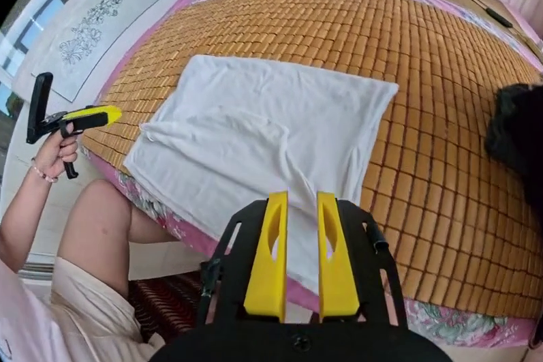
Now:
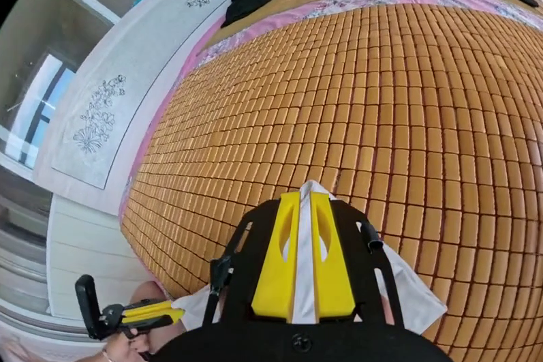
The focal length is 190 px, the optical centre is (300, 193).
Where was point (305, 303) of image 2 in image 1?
[251, 145]
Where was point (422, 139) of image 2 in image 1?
[358, 60]
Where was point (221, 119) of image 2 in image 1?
[208, 38]
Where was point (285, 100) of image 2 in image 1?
[266, 29]
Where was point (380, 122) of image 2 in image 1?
[331, 48]
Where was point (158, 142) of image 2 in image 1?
[138, 59]
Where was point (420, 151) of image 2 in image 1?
[355, 66]
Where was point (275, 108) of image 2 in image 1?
[257, 32]
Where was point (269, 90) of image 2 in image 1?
[255, 22]
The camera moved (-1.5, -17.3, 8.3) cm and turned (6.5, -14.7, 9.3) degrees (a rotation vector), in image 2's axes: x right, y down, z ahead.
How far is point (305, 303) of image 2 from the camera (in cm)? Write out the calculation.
Same point in image 1: (251, 145)
Lens distortion: too large to triangulate
Depth by eye ≈ 21.9 cm
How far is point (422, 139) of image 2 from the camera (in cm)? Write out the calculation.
Same point in image 1: (358, 60)
Lens distortion: too large to triangulate
Depth by eye ≈ 22.6 cm
